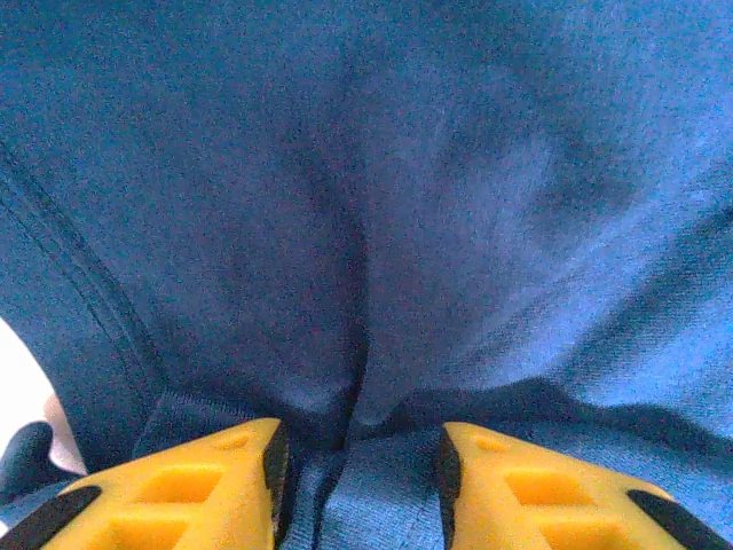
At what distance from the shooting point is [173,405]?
97mm

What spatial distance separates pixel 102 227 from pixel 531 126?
0.080 metres

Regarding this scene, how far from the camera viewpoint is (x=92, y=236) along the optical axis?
0.087 m

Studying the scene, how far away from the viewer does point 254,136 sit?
8.2cm

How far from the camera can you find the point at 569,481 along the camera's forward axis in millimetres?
70

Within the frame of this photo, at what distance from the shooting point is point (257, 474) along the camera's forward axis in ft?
0.245

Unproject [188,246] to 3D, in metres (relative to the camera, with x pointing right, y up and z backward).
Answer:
(-0.033, 0.006, -0.088)

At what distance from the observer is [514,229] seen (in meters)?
0.081

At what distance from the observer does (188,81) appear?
0.255ft

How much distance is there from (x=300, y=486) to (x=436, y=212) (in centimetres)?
6.3

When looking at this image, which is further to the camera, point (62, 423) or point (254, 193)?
point (62, 423)

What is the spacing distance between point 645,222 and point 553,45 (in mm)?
47

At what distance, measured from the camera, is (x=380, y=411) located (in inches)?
3.85

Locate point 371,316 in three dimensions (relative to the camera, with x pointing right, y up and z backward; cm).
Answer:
(0.3, -0.8, -9.1)

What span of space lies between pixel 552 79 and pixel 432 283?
0.129 ft

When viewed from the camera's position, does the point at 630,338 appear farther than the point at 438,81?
Yes

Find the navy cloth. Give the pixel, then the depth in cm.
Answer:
(458, 206), 7.9 cm
